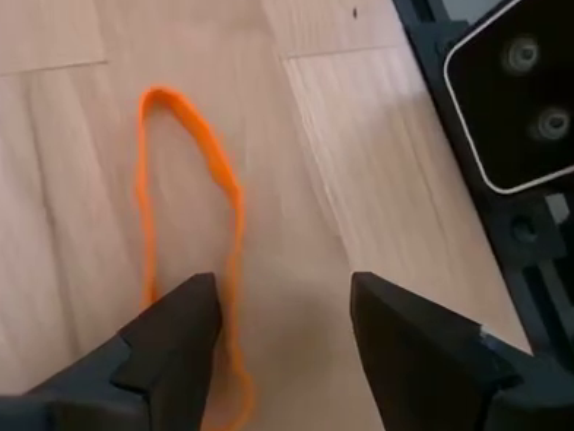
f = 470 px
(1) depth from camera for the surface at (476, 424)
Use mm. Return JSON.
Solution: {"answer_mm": 64}
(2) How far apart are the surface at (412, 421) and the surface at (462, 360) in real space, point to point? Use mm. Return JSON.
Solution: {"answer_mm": 18}
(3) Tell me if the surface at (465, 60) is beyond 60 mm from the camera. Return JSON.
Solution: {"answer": true}
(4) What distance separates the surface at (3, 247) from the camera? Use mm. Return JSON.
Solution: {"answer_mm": 84}
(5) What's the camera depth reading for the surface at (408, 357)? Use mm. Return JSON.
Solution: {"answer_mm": 81}
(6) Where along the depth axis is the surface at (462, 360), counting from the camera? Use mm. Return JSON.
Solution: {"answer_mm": 69}
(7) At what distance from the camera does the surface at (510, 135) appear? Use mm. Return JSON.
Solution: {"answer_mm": 123}
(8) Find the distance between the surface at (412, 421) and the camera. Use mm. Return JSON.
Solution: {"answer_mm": 80}
